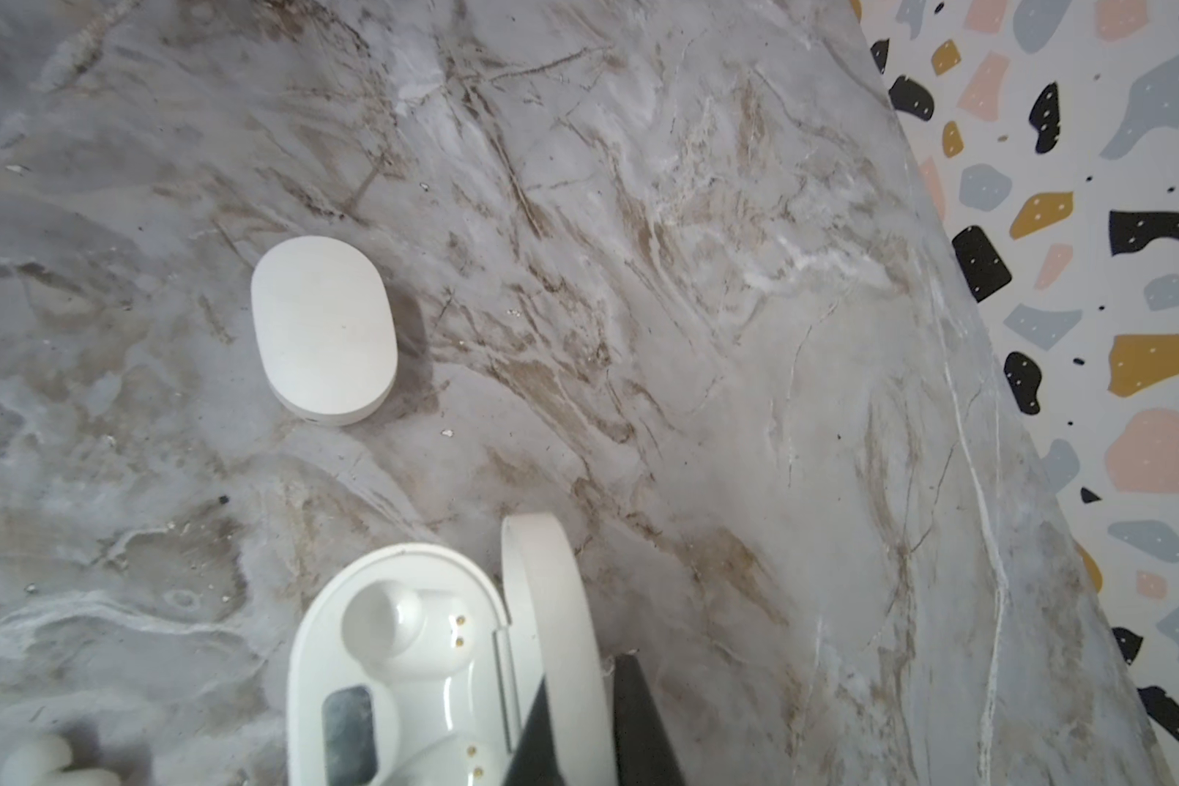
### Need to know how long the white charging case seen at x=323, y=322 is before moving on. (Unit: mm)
61 millimetres

